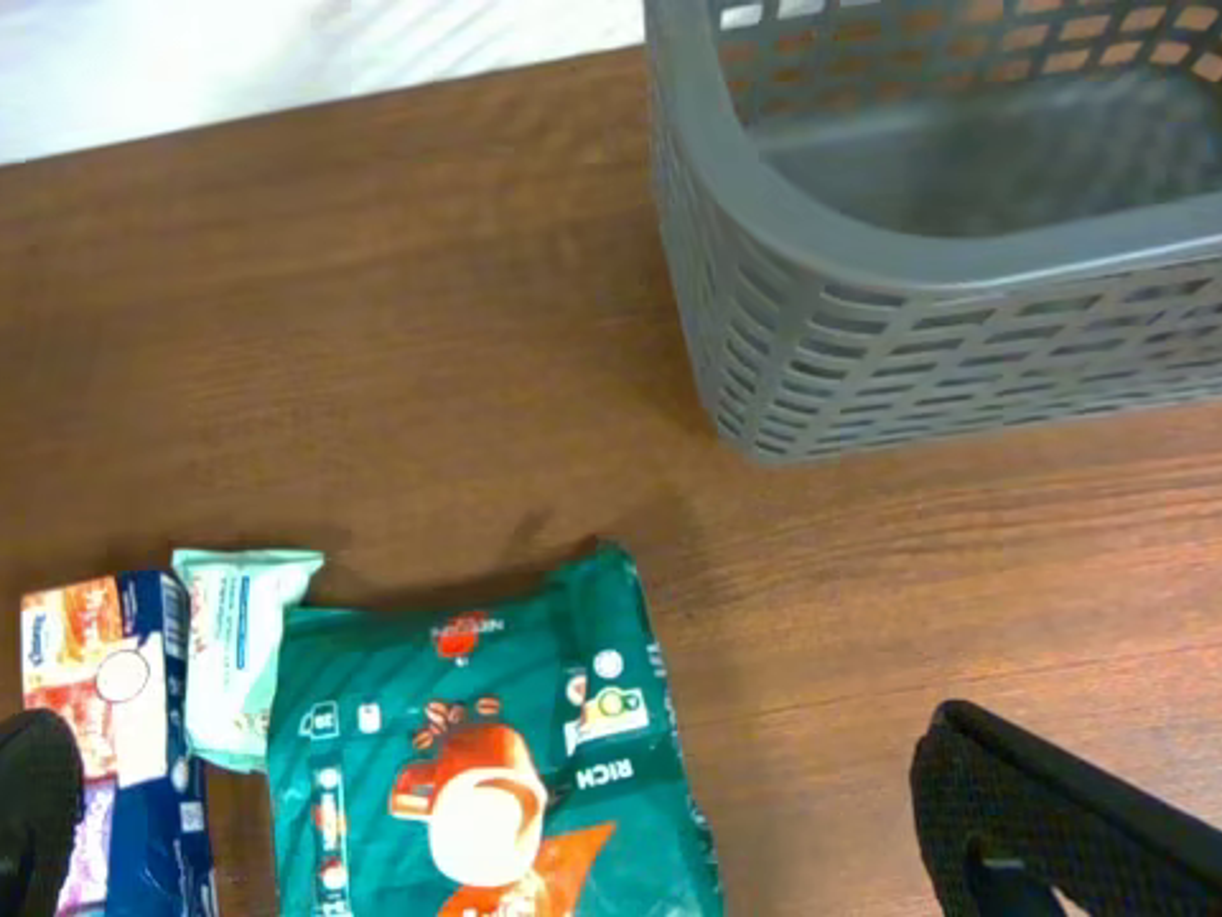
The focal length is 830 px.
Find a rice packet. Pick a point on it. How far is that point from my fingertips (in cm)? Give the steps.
Where the fingertips would meet: at (509, 752), depth ≈ 9.5 cm
Rice packet: at (245, 584), depth ≈ 44.6 cm
Forward = object depth - fingertip depth = 44.6 - 9.5 = 35.1 cm
Right of the fingertips ≈ -14.6 cm
Down from the fingertips ≈ 3.4 cm
Total distance = √(forward² + right² + down²) = √(35.1² + (-14.6)² + 3.4²) = 38.2 cm
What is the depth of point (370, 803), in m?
0.38
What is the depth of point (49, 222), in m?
0.60
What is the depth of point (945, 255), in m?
0.22
